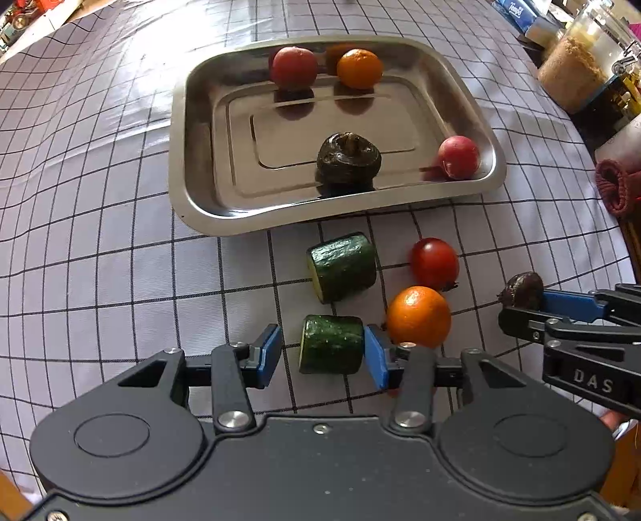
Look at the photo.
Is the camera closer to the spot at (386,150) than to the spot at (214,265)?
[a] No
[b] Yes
[a]

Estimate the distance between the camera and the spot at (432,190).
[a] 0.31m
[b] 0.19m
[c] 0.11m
[b]

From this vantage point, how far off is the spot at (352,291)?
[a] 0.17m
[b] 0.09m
[a]

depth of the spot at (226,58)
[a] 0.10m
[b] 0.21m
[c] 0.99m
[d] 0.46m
[b]

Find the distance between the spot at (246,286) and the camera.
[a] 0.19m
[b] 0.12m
[a]

